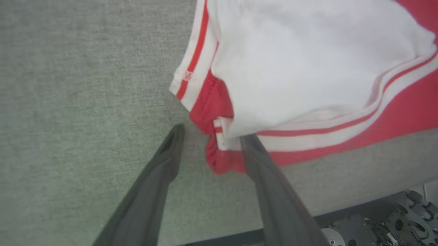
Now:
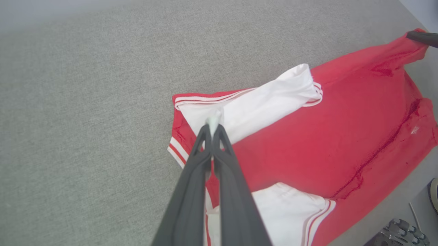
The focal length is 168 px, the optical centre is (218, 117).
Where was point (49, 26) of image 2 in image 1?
out of view
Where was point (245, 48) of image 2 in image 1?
out of view
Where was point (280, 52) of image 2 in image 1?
out of view
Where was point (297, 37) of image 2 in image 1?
out of view
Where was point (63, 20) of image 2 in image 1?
out of view
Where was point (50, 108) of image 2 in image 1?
out of view
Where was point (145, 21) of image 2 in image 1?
out of view
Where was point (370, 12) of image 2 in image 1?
out of view
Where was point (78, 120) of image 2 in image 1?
out of view
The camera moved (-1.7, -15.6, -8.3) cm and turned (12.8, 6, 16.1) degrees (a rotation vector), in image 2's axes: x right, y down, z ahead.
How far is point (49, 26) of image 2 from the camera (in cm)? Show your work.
In image 1: out of view, so can't triangulate
Estimated depth ~ 25.5 cm
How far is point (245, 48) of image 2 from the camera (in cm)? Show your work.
In image 1: out of view, so can't triangulate
Estimated depth ~ 27.0 cm
